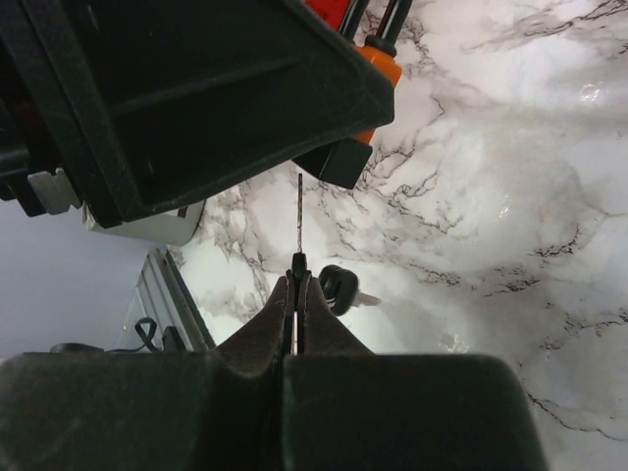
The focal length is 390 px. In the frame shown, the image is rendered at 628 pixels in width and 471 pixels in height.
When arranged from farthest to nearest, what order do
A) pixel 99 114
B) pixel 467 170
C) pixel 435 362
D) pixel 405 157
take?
1. pixel 405 157
2. pixel 467 170
3. pixel 99 114
4. pixel 435 362

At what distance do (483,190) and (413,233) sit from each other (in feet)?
0.143

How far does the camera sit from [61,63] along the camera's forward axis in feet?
0.208

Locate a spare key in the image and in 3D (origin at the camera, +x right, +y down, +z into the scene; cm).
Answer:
(339, 287), at (1.0, 2.2, 17.0)

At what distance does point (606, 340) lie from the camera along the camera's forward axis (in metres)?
0.136

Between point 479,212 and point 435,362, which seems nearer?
point 435,362

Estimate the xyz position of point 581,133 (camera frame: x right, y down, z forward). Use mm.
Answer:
(109, -43, 156)

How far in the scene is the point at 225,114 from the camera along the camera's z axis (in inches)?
3.67

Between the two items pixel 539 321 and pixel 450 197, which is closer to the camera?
pixel 539 321

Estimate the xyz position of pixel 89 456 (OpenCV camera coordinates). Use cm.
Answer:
(-1.7, 1.7, 2.9)

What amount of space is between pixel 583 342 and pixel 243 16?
0.155 meters

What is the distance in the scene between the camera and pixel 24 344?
577 millimetres

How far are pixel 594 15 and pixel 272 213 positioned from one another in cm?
24.7

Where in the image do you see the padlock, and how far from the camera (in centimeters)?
(340, 163), 12.5 centimeters

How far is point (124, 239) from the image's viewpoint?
592mm

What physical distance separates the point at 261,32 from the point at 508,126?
0.460ft

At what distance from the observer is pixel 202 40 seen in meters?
0.084

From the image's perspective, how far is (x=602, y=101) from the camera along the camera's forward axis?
0.501 feet

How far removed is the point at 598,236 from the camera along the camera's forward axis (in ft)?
0.474
